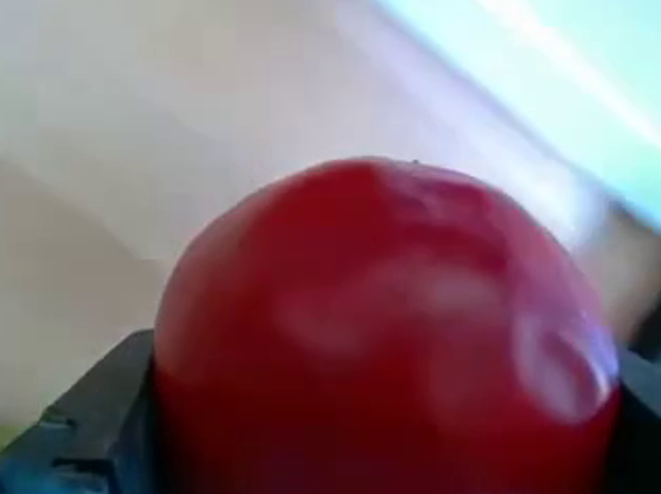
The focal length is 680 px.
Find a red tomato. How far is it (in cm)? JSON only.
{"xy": [385, 351], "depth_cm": 7.6}
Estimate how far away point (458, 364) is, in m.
0.076
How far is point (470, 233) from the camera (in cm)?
8.2
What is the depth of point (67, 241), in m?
0.207
